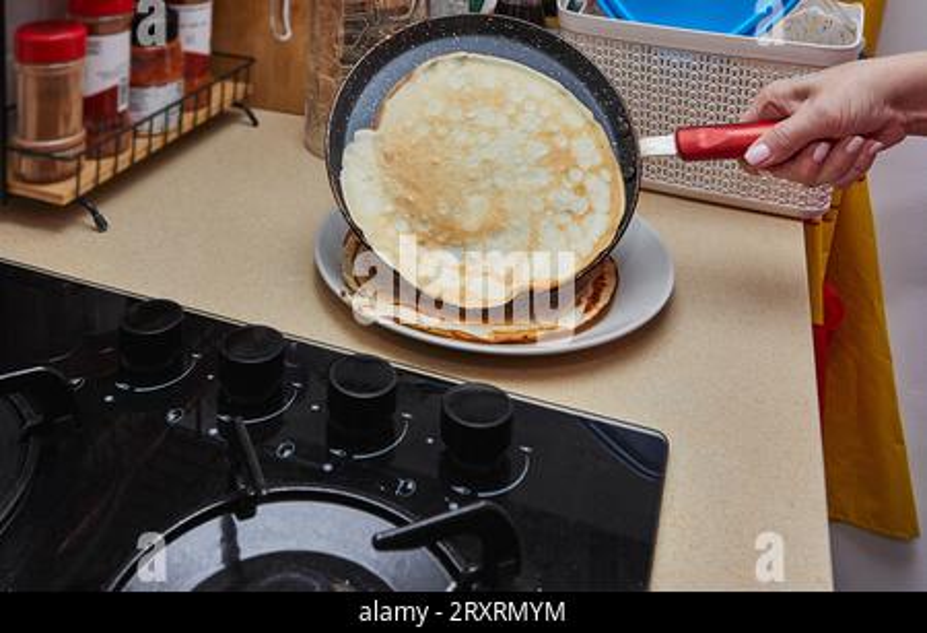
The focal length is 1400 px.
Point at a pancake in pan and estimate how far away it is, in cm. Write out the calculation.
Location: (485, 182)
Edge pixels: (345, 157), (623, 207)
Size in pixels = sqrt((623 - 345)^2 + (207 - 157)^2) = 282 px
True size ≈ 20.5 cm
Distance = focal length * true size / size in pixels = 1400 * 20.5 / 282 = 101.8 cm
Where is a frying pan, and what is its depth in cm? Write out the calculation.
Location: (532, 56)
Edge pixels: (351, 73), (759, 135)
Size in pixels = sqrt((759 - 351)^2 + (135 - 73)^2) = 413 px
True size ≈ 30.4 cm
Distance = focal length * true size / size in pixels = 1400 * 30.4 / 413 = 103.1 cm
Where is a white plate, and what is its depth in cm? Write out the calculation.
Location: (608, 328)
Edge pixels: (324, 279), (670, 295)
Size in pixels = sqrt((670 - 324)^2 + (295 - 279)^2) = 346 px
True size ≈ 25.3 cm
Distance = focal length * true size / size in pixels = 1400 * 25.3 / 346 = 102.4 cm
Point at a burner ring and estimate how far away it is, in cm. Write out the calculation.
Location: (289, 551)
Edge pixels: (120, 576), (445, 551)
Size in pixels = sqrt((445 - 120)^2 + (576 - 551)^2) = 326 px
True size ≈ 18.3 cm
Distance = focal length * true size / size in pixels = 1400 * 18.3 / 326 = 78.6 cm
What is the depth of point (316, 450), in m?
0.84
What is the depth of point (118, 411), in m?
0.86
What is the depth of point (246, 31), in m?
1.25
